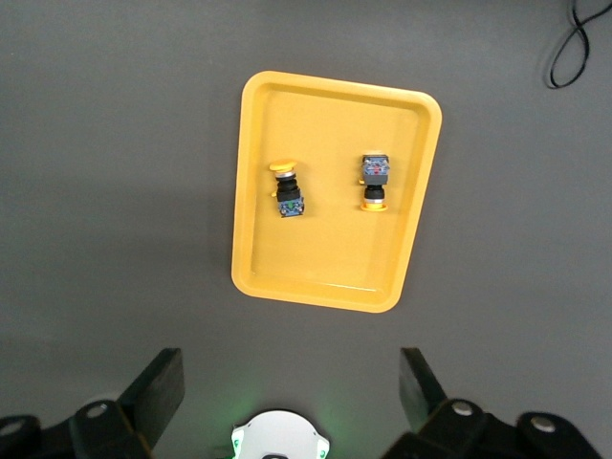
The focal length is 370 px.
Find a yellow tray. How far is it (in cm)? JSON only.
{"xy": [338, 255], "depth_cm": 58.6}
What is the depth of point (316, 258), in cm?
58.9
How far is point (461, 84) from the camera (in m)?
0.493
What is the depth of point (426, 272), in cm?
58.8
